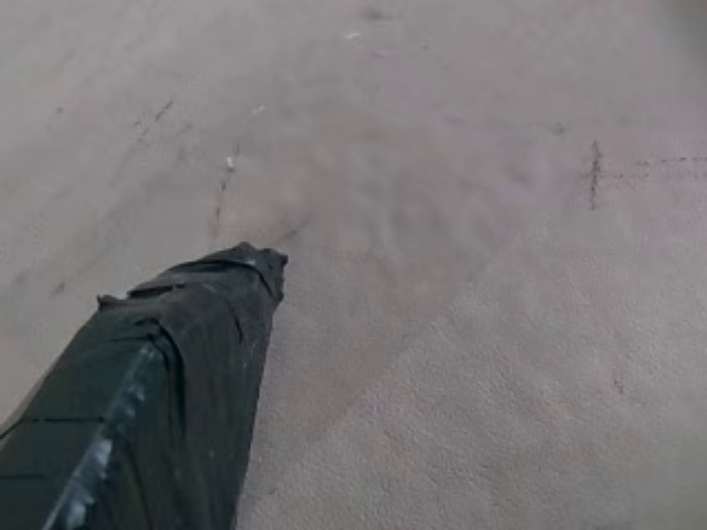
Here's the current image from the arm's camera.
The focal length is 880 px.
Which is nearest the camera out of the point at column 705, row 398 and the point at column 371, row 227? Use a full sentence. Between the point at column 705, row 398 and the point at column 371, row 227, the one that comes first in depth is the point at column 705, row 398.
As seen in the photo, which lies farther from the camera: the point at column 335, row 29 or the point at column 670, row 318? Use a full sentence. Between the point at column 335, row 29 and the point at column 670, row 318, the greater distance from the camera belongs to the point at column 335, row 29.
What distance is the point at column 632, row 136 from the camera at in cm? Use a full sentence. Seen from the camera, the point at column 632, row 136 lies at a depth of 11.6 cm.
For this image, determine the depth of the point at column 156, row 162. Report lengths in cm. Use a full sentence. The camera sees the point at column 156, row 162 at a depth of 12.9 cm.
